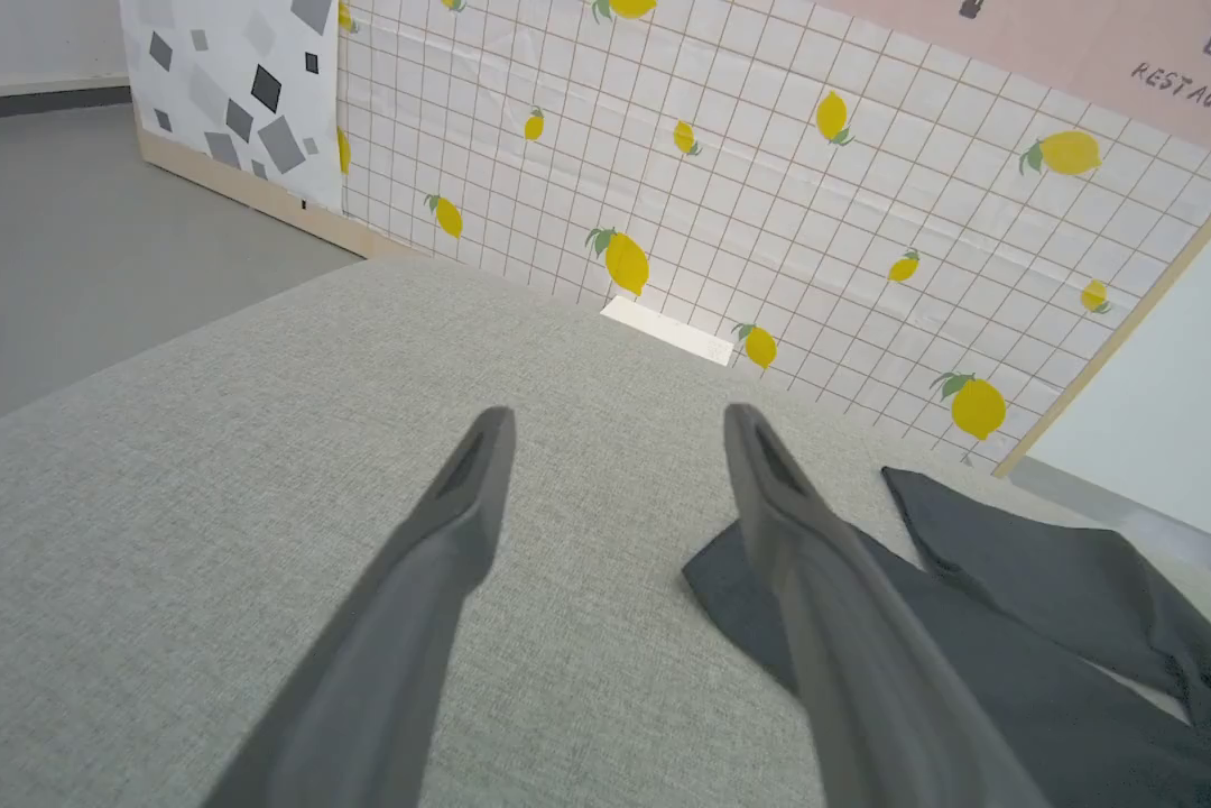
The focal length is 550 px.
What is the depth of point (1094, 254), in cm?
69.0
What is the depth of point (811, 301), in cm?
84.4
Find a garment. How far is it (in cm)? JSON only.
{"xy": [1106, 750], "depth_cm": 20.4}
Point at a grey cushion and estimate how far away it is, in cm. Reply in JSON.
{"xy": [133, 536], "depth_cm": 19.2}
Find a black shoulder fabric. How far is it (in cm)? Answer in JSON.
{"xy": [1065, 579], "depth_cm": 28.8}
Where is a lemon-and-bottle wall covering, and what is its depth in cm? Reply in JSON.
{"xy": [896, 183], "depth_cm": 73.0}
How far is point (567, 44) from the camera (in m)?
0.783
